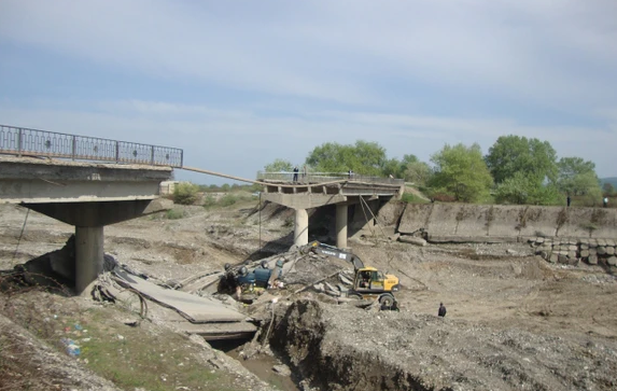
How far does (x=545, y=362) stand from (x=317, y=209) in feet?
110

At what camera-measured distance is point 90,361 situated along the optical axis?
36.3 feet

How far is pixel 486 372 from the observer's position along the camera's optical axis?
11513mm

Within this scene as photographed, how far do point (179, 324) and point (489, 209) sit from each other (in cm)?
2886

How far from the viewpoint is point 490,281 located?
29327 mm

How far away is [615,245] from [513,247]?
20.2ft

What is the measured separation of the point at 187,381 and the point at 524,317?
53.3ft

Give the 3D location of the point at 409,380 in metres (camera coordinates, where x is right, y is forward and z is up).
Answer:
(2.29, 11.12, -4.20)

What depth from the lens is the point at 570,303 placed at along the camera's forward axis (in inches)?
946

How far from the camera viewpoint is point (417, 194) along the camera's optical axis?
56234mm

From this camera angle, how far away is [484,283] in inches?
1142

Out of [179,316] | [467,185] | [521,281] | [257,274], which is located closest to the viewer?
[179,316]

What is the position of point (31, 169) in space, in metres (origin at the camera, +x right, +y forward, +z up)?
(-7.84, 13.93, 0.73)

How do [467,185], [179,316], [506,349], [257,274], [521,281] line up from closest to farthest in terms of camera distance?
1. [506,349]
2. [179,316]
3. [257,274]
4. [521,281]
5. [467,185]

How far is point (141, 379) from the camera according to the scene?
10.7 metres

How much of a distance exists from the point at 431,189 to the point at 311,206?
2648 cm

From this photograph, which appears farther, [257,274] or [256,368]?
[257,274]

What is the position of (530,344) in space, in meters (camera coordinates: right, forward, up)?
(6.26, 13.86, -4.19)

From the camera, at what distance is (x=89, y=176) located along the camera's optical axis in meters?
15.8

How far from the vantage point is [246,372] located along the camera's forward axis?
1298 cm

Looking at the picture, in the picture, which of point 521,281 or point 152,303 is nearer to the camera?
point 152,303

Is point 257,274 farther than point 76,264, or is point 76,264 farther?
point 257,274

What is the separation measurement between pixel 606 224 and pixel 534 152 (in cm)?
4547
